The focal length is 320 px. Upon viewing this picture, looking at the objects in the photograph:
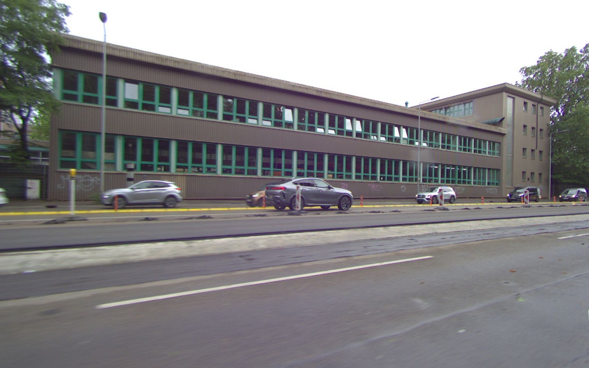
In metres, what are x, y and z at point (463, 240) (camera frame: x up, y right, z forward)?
(-1.41, 4.40, 8.18)

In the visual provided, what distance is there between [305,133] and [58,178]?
19.5 metres

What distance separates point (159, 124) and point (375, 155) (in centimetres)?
2230

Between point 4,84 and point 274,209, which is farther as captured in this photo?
point 4,84

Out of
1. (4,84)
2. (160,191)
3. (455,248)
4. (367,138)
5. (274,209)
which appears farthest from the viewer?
(367,138)

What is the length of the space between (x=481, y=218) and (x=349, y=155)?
85.5ft

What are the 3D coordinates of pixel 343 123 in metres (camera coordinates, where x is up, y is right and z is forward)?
(6.02, 5.11, 32.86)

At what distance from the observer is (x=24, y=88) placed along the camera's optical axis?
17.9 meters

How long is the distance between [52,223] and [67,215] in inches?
73.4

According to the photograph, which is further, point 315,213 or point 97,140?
point 97,140

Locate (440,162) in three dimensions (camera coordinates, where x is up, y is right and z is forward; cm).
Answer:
(276, 1906, 4101)

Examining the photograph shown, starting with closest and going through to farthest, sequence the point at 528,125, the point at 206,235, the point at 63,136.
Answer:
1. the point at 206,235
2. the point at 63,136
3. the point at 528,125

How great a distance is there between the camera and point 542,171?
55.0 meters

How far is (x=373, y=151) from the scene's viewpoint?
114ft

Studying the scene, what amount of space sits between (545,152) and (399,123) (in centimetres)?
3719

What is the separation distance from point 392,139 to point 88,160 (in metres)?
29.5

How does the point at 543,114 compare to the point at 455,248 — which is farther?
the point at 543,114

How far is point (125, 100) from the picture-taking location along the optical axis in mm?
23256

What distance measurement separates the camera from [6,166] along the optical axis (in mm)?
20737

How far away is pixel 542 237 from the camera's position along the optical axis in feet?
29.6

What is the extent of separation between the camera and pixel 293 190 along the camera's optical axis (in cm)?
1526

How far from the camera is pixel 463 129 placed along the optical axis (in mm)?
43166

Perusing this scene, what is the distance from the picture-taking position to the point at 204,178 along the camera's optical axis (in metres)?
25.5
